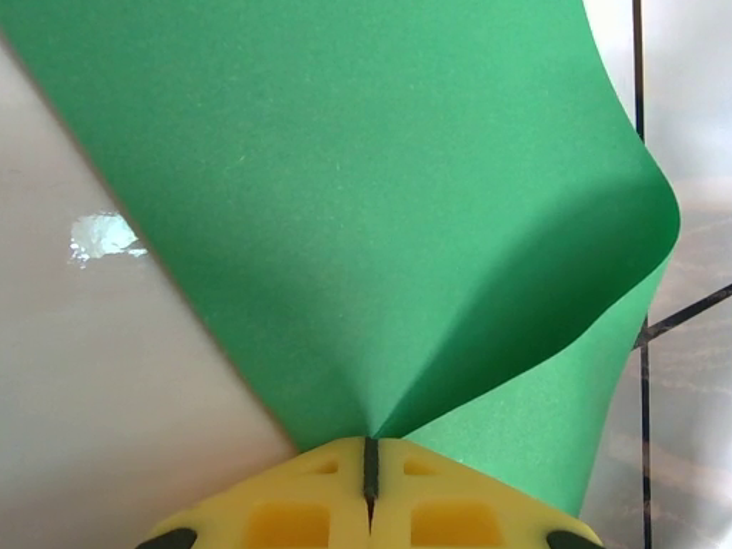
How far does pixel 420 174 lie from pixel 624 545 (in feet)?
0.412

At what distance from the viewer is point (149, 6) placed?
0.221ft

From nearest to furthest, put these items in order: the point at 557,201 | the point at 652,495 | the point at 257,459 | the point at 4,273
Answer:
the point at 4,273
the point at 257,459
the point at 557,201
the point at 652,495

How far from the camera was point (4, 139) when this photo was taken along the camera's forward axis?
62mm

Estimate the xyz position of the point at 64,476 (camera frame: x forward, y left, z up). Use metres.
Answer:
(0.069, 0.037, -0.025)

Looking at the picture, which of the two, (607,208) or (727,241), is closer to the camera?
(607,208)

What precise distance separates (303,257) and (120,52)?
0.118 ft

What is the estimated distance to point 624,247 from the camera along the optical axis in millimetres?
136

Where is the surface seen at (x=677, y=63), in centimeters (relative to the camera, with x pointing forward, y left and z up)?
(14.7, -8.2, 5.6)

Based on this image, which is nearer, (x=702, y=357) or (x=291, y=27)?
(x=291, y=27)

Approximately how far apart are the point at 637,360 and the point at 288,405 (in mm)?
105

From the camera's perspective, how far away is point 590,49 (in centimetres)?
12.2

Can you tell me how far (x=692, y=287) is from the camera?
16.5 centimetres

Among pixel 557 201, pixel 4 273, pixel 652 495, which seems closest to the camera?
pixel 4 273

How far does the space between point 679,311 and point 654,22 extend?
8.0 centimetres

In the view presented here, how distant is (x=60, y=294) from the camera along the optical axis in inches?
2.63

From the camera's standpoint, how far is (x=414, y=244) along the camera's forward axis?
0.097m

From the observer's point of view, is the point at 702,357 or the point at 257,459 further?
the point at 702,357

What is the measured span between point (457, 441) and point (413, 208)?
0.045m

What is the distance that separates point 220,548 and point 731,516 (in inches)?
8.23

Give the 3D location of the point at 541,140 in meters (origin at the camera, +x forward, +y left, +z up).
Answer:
(0.113, -0.035, 0.027)

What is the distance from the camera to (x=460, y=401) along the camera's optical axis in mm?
107

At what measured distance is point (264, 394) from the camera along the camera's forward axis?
0.274ft
